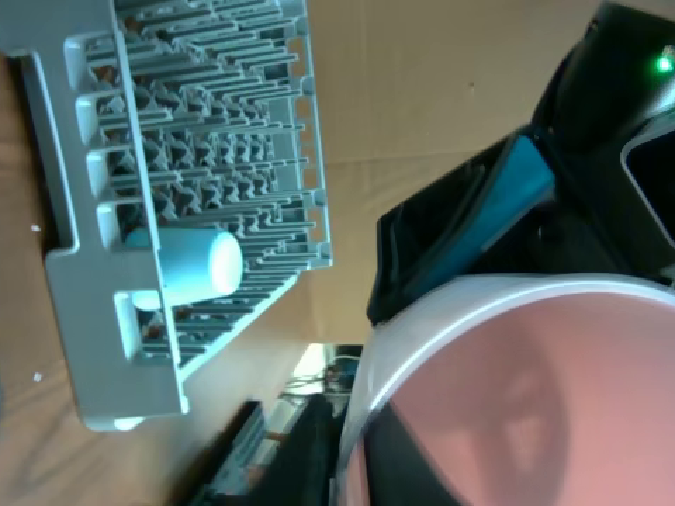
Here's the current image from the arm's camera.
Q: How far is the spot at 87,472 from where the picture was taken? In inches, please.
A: Its depth is about 15.9 in.
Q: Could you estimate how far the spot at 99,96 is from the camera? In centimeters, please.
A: About 33.7 cm.
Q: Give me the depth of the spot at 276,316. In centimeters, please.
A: About 83.4 cm.
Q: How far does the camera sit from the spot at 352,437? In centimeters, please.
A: The depth is 7.4 cm.
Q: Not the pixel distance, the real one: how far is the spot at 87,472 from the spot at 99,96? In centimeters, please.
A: That's roughly 32.1 cm.
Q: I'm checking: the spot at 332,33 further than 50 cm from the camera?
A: yes
